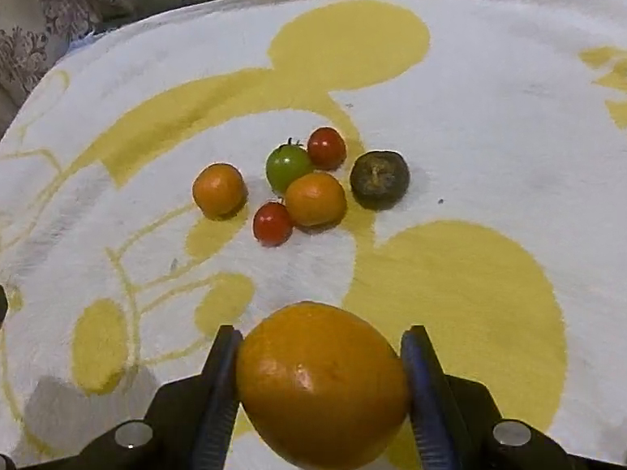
The width across the dark brown wrinkled fruit seen at column 380, row 177 works out to 0.04 m.
Of the green tomato seen at column 289, row 162 and the orange seen at column 321, row 381, the one with the larger depth is the green tomato.
The distance of the orange seen at column 321, row 381 from the dark brown wrinkled fruit seen at column 380, row 177 is about 0.23 m.
